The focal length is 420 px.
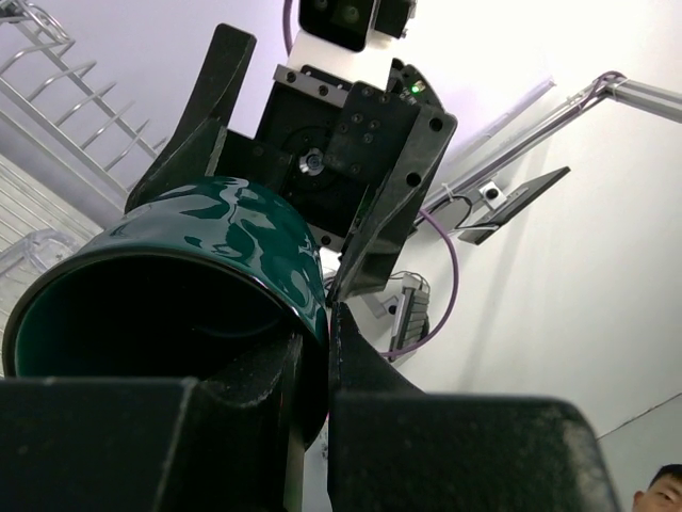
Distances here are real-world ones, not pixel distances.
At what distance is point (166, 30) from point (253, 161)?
52.6cm

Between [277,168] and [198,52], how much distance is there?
53.0 cm

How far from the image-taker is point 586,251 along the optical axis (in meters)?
1.276

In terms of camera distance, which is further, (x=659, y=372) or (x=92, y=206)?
(x=659, y=372)

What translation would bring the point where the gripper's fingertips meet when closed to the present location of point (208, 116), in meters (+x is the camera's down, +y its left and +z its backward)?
(-0.088, 0.059, -0.057)

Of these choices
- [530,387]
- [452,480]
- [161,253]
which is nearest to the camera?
[452,480]

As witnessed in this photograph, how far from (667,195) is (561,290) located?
40.4 centimetres

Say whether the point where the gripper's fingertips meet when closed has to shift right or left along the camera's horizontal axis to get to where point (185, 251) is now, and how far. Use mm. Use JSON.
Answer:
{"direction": "left", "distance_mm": 30}

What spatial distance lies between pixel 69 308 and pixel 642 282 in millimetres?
1748

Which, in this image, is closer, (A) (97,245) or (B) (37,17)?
(A) (97,245)

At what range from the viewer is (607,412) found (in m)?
2.008

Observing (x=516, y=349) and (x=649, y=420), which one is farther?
(x=649, y=420)

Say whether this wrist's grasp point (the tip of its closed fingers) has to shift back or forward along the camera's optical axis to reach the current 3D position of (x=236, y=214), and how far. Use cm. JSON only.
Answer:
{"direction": "back", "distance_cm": 2.4}

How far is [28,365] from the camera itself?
11.2cm

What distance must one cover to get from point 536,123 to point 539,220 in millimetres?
377

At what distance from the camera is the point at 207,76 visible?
0.214 m

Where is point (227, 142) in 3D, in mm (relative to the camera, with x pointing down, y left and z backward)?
(-67, 64, -239)

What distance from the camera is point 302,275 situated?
119mm

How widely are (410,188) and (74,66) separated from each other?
65.1 centimetres

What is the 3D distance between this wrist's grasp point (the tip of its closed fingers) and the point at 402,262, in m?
0.950

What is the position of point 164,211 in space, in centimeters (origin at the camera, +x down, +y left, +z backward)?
(-1.4, 5.0, -11.9)

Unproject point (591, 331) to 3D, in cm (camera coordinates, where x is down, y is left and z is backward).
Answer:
(27.1, -94.5, -154.8)

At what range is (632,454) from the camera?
1.986 metres

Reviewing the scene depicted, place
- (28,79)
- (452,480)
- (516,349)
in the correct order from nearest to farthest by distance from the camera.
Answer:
(452,480)
(28,79)
(516,349)

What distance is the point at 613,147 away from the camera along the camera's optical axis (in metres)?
1.068

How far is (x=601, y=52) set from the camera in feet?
2.877

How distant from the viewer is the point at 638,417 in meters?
2.107
